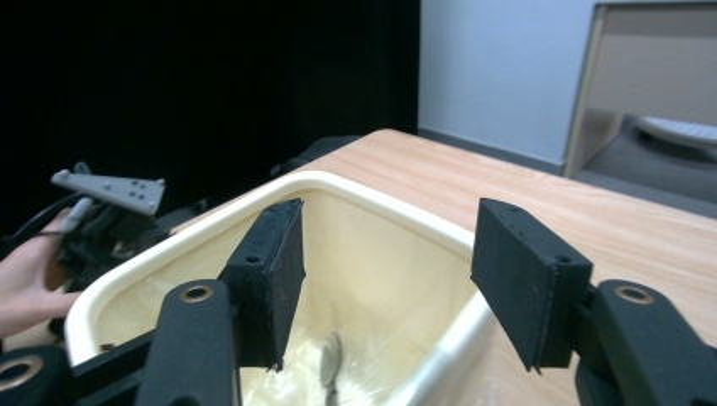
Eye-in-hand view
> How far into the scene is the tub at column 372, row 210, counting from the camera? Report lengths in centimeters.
Roughly 21.7 cm.
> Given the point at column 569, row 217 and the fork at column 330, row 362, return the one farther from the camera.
The point at column 569, row 217.
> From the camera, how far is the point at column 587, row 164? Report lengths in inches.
Roughly 62.8 in.
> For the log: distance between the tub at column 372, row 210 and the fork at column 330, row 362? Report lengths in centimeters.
Roughly 14.2 cm.
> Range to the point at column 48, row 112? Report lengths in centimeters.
Roughly 100.3 cm.
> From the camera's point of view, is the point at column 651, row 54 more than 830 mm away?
Yes.
